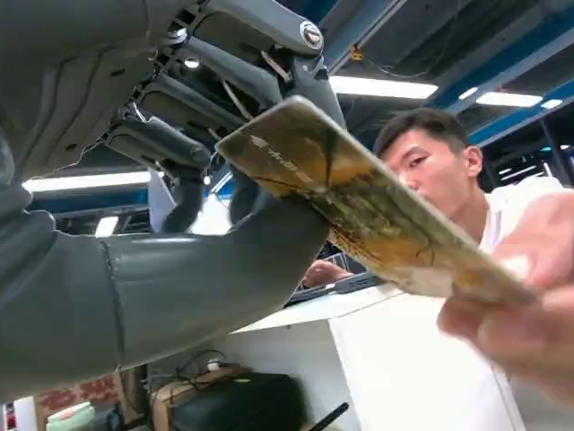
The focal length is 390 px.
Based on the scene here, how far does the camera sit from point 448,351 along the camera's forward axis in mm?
371

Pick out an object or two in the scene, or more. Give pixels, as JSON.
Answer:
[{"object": "card", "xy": [366, 202]}]

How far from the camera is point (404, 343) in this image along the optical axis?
0.353 metres

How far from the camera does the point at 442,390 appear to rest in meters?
0.356

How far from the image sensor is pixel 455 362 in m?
0.370
